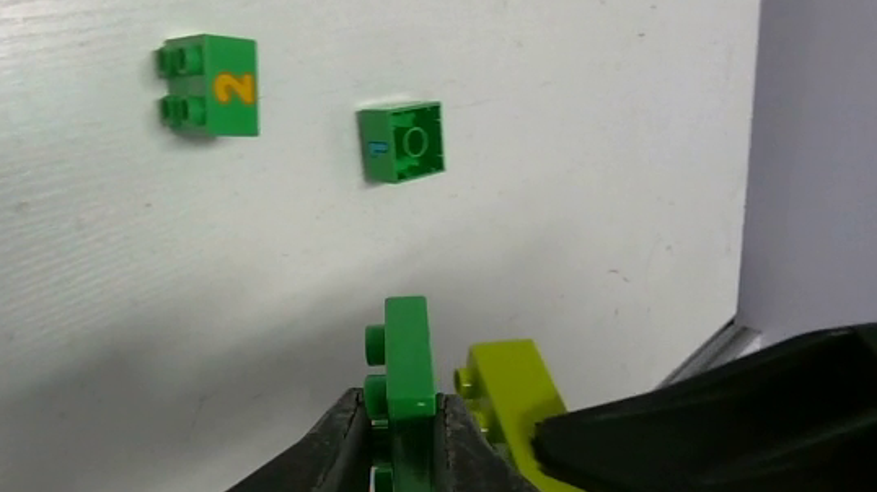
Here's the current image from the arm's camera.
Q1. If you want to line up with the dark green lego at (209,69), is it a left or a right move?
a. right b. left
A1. b. left

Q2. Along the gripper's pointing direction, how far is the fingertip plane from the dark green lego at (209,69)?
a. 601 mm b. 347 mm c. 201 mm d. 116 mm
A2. d. 116 mm

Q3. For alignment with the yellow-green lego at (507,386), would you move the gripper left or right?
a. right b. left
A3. a. right

